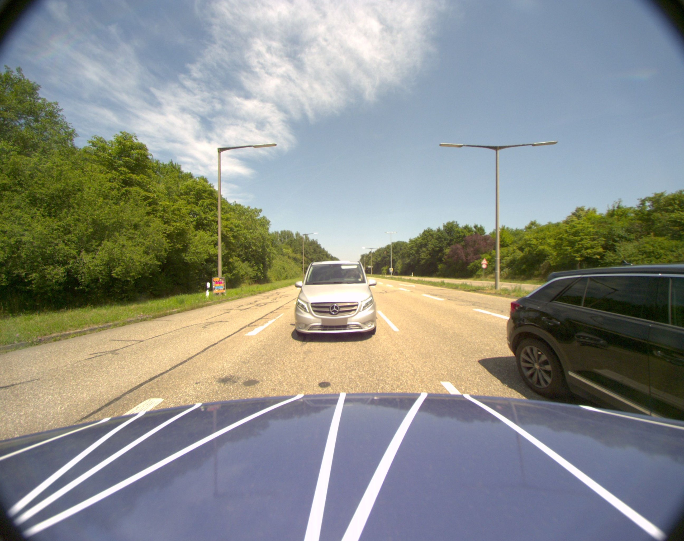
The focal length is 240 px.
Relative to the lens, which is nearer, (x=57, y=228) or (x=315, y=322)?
(x=315, y=322)

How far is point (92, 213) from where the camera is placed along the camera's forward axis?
975 centimetres

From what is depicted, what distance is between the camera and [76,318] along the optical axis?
25.4 feet

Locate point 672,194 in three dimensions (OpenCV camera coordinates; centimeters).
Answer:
(2920, -701, 2131)

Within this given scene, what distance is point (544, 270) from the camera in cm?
2864

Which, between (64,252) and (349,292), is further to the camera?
(64,252)

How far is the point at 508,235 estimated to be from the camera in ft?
135

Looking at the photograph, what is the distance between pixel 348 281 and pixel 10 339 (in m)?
8.01

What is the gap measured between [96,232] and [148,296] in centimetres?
683

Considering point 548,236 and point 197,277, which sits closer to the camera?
point 197,277

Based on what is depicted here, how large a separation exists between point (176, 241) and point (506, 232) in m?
46.9

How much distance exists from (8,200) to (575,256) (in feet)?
125

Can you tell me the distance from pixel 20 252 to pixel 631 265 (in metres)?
36.9

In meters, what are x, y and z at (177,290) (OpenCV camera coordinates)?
(-12.19, 1.26, 17.70)

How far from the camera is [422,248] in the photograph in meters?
66.4

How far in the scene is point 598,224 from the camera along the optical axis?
79.5 ft

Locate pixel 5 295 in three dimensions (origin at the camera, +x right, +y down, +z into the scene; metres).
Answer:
(-13.56, 0.90, 9.63)

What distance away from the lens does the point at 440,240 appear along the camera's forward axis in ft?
188

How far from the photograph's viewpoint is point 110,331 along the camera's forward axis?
694cm

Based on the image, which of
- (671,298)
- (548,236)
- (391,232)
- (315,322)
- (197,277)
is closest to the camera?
(671,298)

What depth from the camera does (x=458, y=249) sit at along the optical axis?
45015mm

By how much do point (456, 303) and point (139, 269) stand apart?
48.0ft

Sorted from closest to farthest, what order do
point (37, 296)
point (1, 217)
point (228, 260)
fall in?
1. point (1, 217)
2. point (37, 296)
3. point (228, 260)
